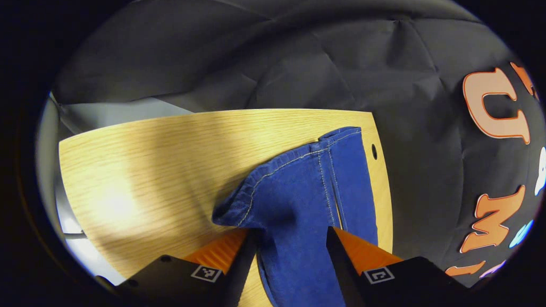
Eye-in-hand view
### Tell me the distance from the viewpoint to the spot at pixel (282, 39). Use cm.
approximately 49.1 centimeters

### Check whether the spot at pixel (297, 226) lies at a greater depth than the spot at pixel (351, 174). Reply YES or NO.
NO

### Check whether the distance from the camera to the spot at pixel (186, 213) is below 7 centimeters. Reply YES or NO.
NO

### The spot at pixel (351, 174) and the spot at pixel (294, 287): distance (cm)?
approximately 24.6 centimeters

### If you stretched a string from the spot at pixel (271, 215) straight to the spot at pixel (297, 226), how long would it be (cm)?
approximately 4.5 centimeters

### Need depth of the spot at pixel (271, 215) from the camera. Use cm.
approximately 16.0 centimeters

